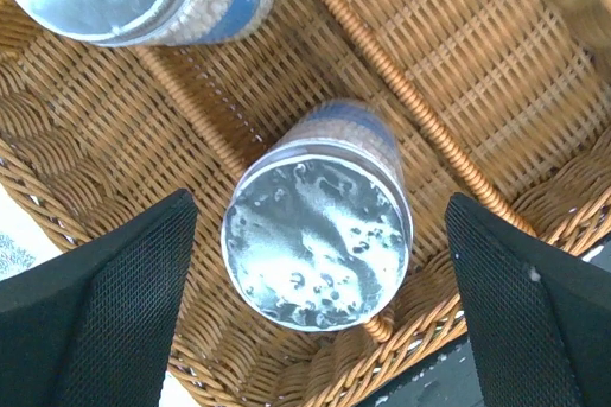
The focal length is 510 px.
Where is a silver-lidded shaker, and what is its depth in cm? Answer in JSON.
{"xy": [318, 230], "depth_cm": 14.9}
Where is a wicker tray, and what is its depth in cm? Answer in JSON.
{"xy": [462, 14], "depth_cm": 27.9}
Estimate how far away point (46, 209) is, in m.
0.263
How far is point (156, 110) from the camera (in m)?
0.303
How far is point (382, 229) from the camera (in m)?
0.148
